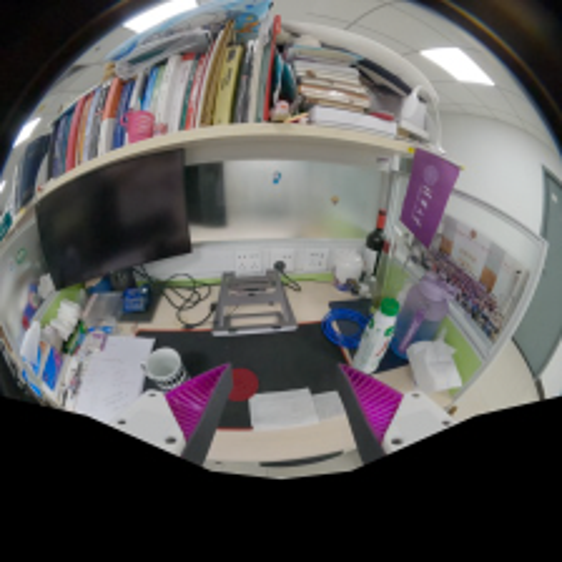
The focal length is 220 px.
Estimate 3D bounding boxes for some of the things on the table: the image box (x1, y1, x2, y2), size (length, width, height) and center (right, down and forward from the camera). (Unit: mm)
1. white tissue pack: [406, 339, 462, 391], [161, 108, 112], [358, 221, 389] mm

